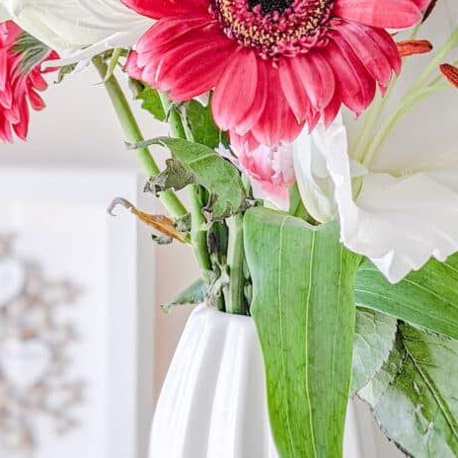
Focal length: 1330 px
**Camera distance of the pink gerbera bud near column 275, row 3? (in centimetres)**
38.9 centimetres

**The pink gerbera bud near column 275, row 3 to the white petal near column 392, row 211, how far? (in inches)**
2.8 inches

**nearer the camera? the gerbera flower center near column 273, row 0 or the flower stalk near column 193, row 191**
the gerbera flower center

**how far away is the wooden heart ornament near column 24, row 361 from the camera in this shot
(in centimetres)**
76.3 centimetres

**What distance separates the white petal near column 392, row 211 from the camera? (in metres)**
0.397 metres

